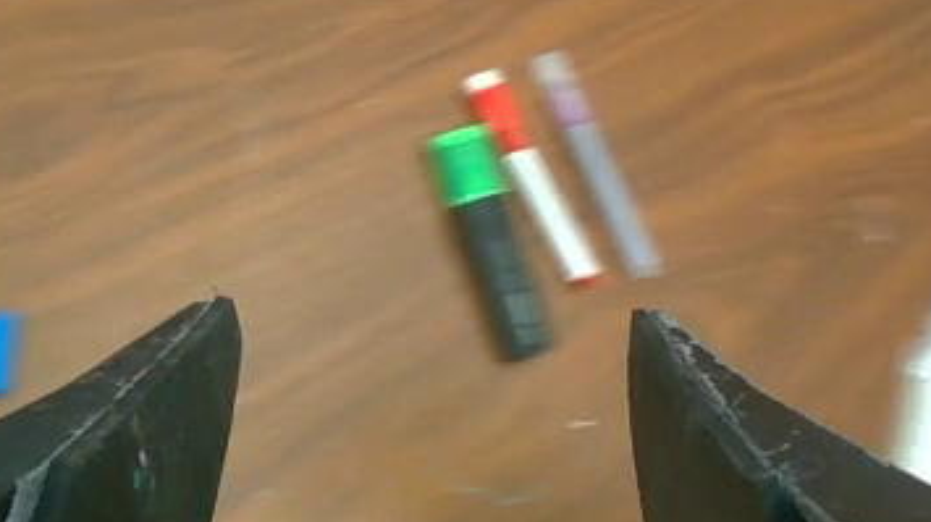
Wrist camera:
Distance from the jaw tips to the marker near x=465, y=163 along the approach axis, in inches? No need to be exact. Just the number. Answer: 9
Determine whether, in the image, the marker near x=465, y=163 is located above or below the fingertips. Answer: above
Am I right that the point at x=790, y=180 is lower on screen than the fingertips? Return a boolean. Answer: false
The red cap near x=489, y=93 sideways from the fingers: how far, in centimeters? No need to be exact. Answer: 1 right
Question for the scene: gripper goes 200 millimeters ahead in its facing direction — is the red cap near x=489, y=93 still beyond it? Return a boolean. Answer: true
